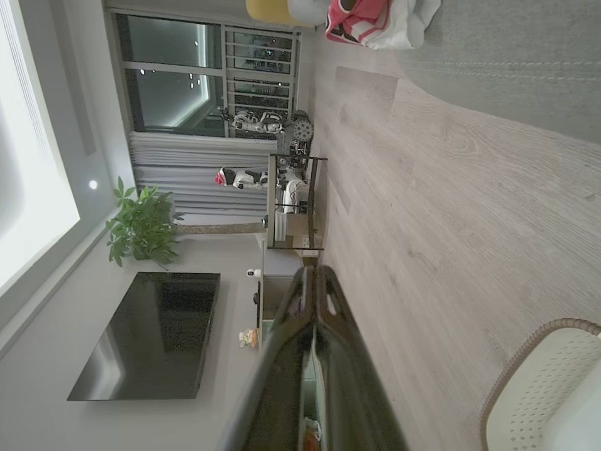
[request] What's the range from the camera to the plant at x=141, y=226? (in meters) Digits only.
[reply] 3.71
[request] Tell me which of pixel x=371, y=178 and the black TV at x=153, y=335 sits nearer to the lens.
[reply] pixel x=371, y=178
[request] Estimate, in the real 3D scene, the distance from pixel x=196, y=391 to the black TV at x=153, y=335. (in meters) Digits only.
[reply] 0.68
